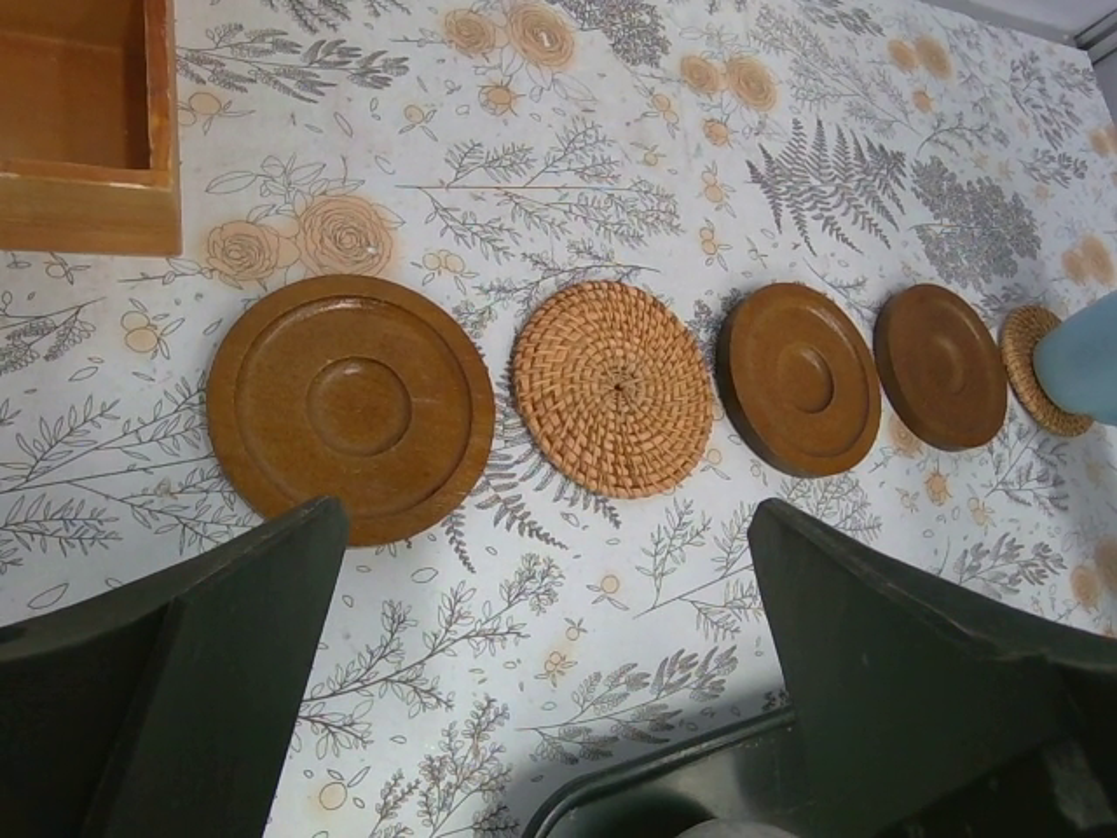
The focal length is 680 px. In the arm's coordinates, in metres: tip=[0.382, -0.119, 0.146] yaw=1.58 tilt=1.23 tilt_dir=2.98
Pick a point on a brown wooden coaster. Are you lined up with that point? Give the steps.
Brown wooden coaster: pixel (351, 391)
Going straight down, the gripper lands at: (404, 571)
Offset right in the image ~ -0.028 m
Offset up in the image ~ 0.068 m
Image right, in the arm's axes = (cos(yaw), sin(yaw)) = (cos(1.58), sin(1.58)) = (-0.009, 1.000)
Image up, in the arm's axes = (-sin(yaw), cos(yaw)) = (-1.000, -0.009)
Move = offset right * image right + offset up * image up = -0.028 * (-0.009, 1.000) + 0.068 * (-1.000, -0.009) = (-0.068, -0.029) m
Goal = tip + move = (0.382, -0.119) + (-0.068, -0.029) = (0.314, -0.148) m
Length of the move = sqrt((-0.068)**2 + (-0.029)**2) = 0.074 m
Lined up (within 0.02 m)? 0.074 >= 0.02, so no
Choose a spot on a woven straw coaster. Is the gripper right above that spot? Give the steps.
Woven straw coaster: pixel (615, 393)
Going straight down, the gripper lands at: (404, 571)
Offset right in the image ~ 0.091 m
Offset up in the image ~ 0.086 m
Image right, in the arm's axes = (cos(yaw), sin(yaw)) = (cos(1.58), sin(1.58)) = (-0.009, 1.000)
Image up, in the arm's axes = (-sin(yaw), cos(yaw)) = (-1.000, -0.009)
Move = offset right * image right + offset up * image up = 0.091 * (-0.009, 1.000) + 0.086 * (-1.000, -0.009) = (-0.087, 0.090) m
Goal = tip + move = (0.382, -0.119) + (-0.087, 0.090) = (0.295, -0.029) m
Length of the move = sqrt((-0.087)**2 + 0.090**2) = 0.125 m
Lined up (within 0.02 m)? 0.125 >= 0.02, so no
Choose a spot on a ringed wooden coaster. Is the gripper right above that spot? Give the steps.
Ringed wooden coaster: pixel (939, 367)
Going straight down, the gripper lands at: (404, 571)
Offset right in the image ~ 0.324 m
Offset up in the image ~ 0.139 m
Image right, in the arm's axes = (cos(yaw), sin(yaw)) = (cos(1.58), sin(1.58)) = (-0.009, 1.000)
Image up, in the arm's axes = (-sin(yaw), cos(yaw)) = (-1.000, -0.009)
Move = offset right * image right + offset up * image up = 0.324 * (-0.009, 1.000) + 0.139 * (-1.000, -0.009) = (-0.142, 0.323) m
Goal = tip + move = (0.382, -0.119) + (-0.142, 0.323) = (0.240, 0.204) m
Length of the move = sqrt((-0.142)**2 + 0.323**2) = 0.353 m
Lined up (within 0.02 m)? 0.353 >= 0.02, so no
